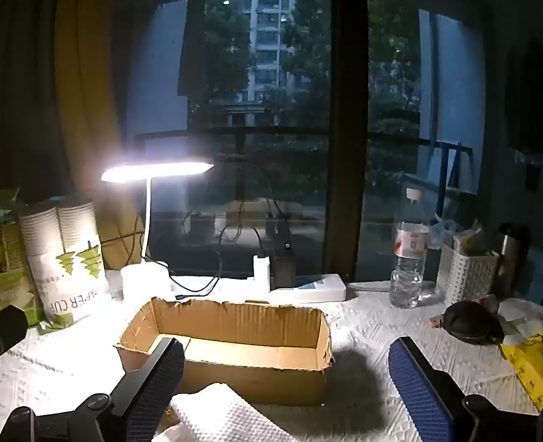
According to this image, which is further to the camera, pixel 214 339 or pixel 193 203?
pixel 193 203

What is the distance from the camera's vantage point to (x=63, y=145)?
0.51m

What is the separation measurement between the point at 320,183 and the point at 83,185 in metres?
0.53

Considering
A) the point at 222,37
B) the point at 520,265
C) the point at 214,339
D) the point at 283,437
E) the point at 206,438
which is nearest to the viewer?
the point at 206,438

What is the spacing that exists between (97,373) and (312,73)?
71.2cm

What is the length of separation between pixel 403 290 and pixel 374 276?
171 mm

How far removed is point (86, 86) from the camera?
0.48 metres

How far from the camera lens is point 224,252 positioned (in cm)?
69.7

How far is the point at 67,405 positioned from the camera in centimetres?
26.4

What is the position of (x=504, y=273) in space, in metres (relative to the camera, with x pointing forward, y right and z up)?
(0.483, 0.483, -0.095)

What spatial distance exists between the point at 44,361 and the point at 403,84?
100.5cm

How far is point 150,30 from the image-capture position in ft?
1.93

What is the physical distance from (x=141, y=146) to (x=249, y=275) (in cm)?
39.6

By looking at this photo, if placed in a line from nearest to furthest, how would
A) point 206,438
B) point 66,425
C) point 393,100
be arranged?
point 66,425
point 206,438
point 393,100

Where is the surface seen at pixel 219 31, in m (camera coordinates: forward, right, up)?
(0.606, -0.126, 0.449)

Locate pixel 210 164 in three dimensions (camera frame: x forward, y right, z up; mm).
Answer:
(413, -85, 79)

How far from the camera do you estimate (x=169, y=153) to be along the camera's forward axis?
66.3 cm

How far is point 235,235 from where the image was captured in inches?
27.66

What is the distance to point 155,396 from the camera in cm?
7.8

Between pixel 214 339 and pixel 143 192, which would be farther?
pixel 143 192

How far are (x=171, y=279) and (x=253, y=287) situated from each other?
0.17m

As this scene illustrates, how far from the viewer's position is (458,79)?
0.76m

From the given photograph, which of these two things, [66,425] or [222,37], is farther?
[222,37]
